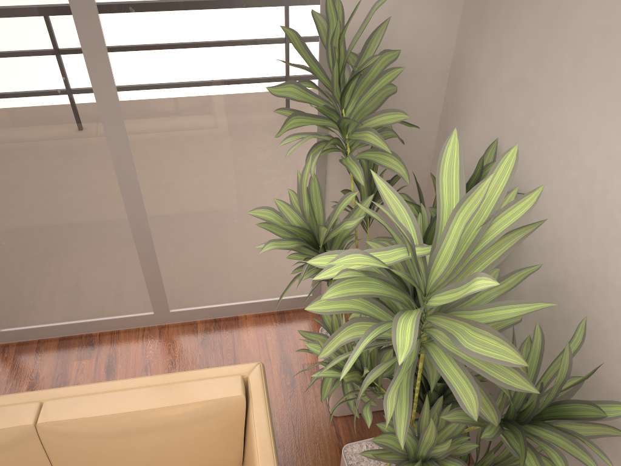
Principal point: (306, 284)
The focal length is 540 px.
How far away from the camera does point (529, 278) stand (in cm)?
212

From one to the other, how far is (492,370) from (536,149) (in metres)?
1.09

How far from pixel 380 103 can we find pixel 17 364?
2.62m

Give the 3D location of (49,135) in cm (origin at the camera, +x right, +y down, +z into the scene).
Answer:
(-119, -69, 249)

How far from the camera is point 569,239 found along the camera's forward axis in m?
1.84

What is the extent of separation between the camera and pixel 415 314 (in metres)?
1.22

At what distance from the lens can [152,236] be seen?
299cm

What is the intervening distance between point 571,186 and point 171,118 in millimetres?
1755

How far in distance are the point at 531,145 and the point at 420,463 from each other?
1.23 metres

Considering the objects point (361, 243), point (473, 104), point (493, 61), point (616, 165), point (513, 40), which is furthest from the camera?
point (361, 243)

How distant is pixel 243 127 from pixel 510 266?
4.63 ft

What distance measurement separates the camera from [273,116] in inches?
103

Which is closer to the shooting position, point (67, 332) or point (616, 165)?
point (616, 165)

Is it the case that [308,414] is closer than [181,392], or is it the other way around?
[181,392]

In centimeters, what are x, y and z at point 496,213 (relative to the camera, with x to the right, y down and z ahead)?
(40, -15, 113)

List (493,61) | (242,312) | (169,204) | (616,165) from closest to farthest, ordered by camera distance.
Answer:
1. (616,165)
2. (493,61)
3. (169,204)
4. (242,312)

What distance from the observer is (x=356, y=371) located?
1.77m

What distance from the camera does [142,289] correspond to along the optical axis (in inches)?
128

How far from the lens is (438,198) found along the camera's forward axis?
1190mm

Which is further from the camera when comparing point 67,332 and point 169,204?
point 67,332

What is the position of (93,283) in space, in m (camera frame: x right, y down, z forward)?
(-1.26, -0.01, 3.15)

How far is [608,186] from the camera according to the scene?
1628 millimetres

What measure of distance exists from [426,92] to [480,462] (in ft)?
5.79
